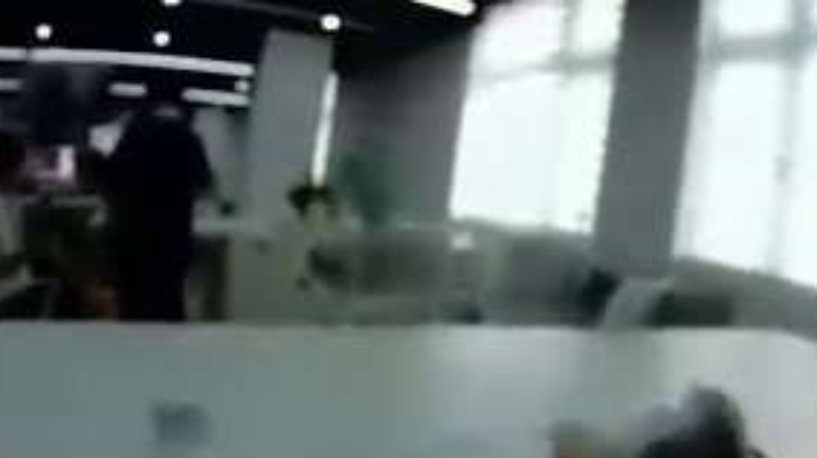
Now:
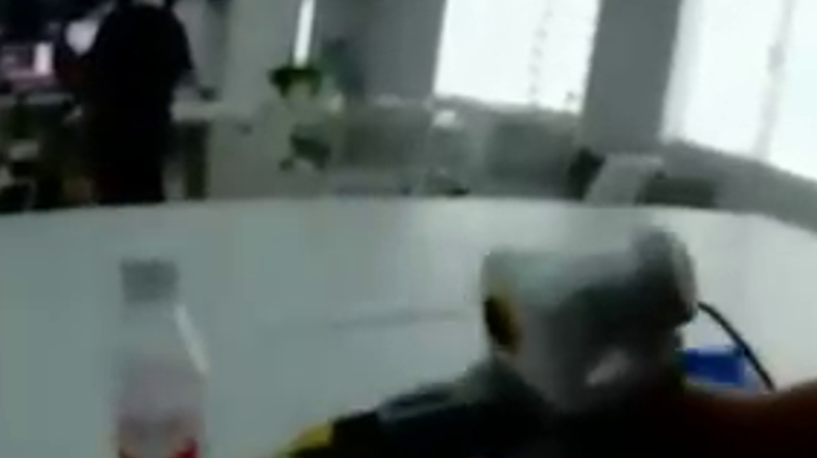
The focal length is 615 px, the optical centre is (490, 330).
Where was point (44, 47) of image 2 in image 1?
[68, 151]
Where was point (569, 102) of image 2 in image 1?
[580, 223]
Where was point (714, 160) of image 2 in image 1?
[724, 276]
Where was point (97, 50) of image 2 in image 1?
[118, 160]
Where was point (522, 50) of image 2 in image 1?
[534, 171]
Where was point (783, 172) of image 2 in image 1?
[793, 283]
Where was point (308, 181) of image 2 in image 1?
[327, 303]
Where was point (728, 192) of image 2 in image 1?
[740, 307]
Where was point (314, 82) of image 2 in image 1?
[332, 202]
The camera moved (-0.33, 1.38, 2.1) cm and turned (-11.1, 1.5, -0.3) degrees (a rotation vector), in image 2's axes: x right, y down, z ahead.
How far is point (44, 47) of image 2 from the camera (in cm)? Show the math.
Same point in image 1: (68, 151)
Lens distortion: too large to triangulate
Estimated depth ≈ 235.4 cm
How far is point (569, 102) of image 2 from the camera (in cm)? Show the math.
Same point in image 1: (580, 223)
Lens distortion: too large to triangulate
Estimated depth ≈ 353.2 cm
